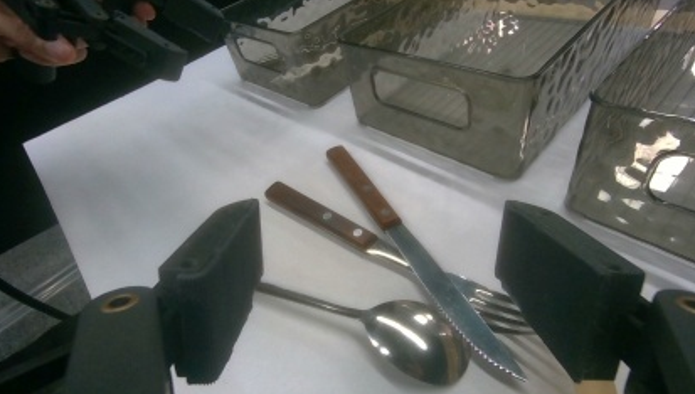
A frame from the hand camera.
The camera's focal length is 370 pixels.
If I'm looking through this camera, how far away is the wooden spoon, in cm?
Not in view

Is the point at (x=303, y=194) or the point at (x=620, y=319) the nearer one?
point at (x=620, y=319)

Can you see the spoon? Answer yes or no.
Yes

